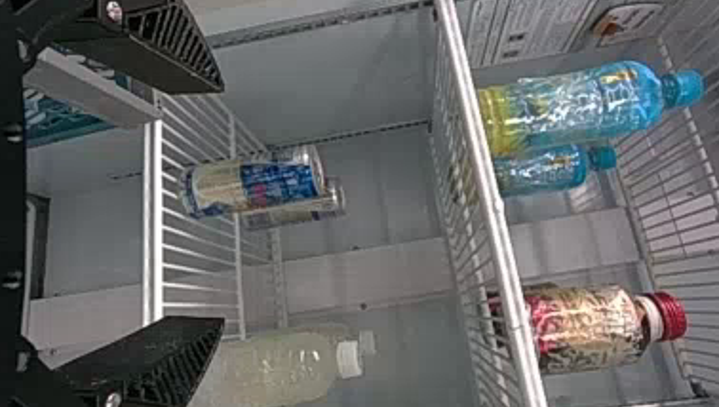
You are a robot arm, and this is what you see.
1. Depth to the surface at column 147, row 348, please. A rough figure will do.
Estimated at 0.13 metres.
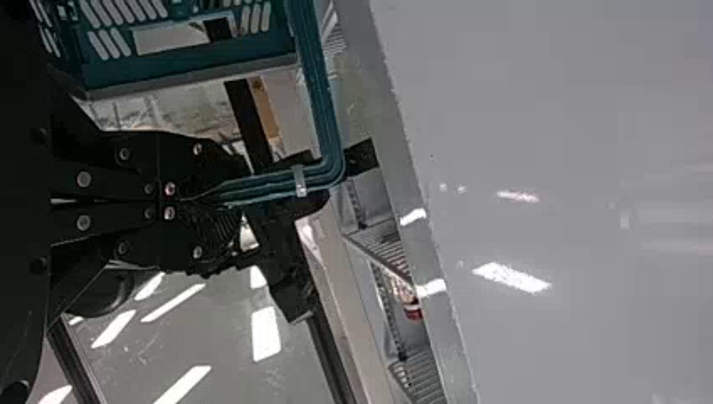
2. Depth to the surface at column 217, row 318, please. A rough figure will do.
Estimated at 0.75 metres.
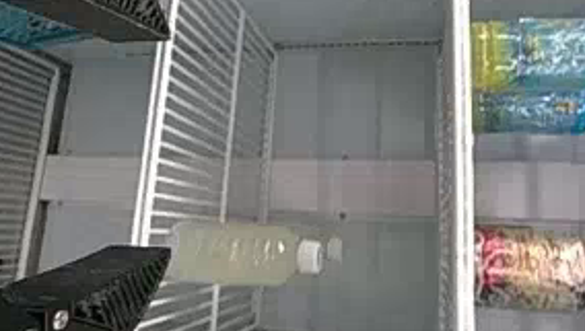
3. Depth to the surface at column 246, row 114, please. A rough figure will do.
Estimated at 0.74 metres.
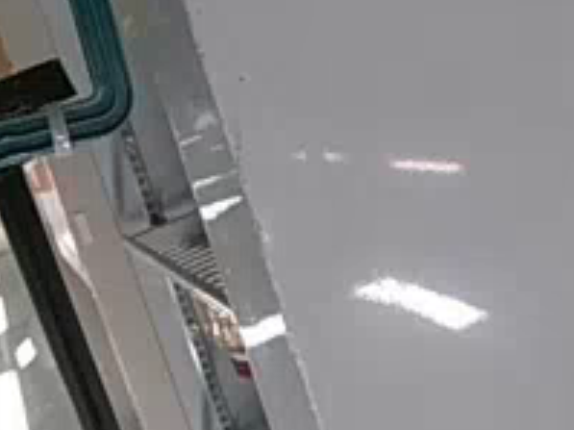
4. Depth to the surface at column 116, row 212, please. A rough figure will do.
Estimated at 0.66 metres.
